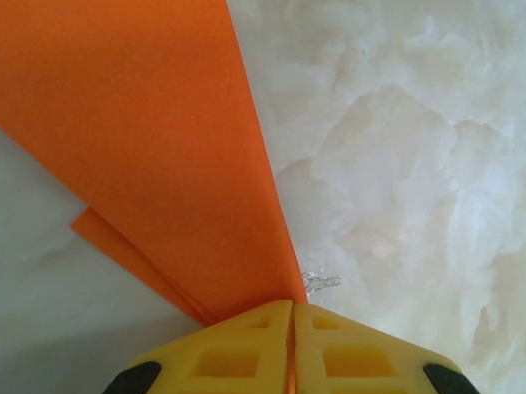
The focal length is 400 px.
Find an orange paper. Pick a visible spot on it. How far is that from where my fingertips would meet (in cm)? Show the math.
Where the fingertips would meet: at (291, 322), depth ≈ 9.4 cm
Orange paper: at (109, 68), depth ≈ 6.9 cm
Ahead = object depth - fingertip depth = 6.9 - 9.4 = -2.5 cm
Right of the fingertips ≈ -3.2 cm
Down from the fingertips ≈ -5.4 cm
Straight-line distance = sqrt(ahead^2 + right^2 + down^2) = sqrt((-2.5)^2 + (-3.2)^2 + (-5.4)^2) = 6.8 cm
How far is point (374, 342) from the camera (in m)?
0.071
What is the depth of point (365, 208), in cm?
10.4
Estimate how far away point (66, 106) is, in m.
0.066
